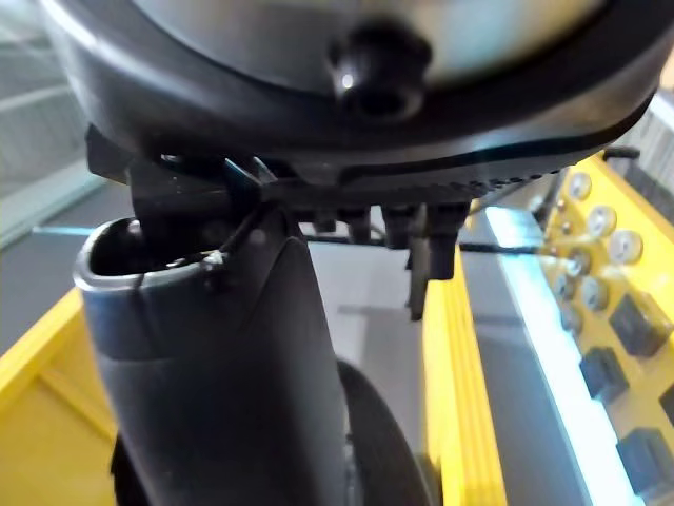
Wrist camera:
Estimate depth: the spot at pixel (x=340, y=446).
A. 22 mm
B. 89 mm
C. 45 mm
B
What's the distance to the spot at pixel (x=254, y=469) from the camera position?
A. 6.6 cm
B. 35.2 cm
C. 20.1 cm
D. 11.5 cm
A
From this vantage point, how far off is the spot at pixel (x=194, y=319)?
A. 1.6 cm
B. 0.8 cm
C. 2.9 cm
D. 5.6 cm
D
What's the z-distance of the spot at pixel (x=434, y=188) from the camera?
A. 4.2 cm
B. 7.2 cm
B
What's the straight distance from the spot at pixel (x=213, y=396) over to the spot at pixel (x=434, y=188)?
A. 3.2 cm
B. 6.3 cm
B
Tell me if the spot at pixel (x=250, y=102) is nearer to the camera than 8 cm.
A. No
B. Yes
B
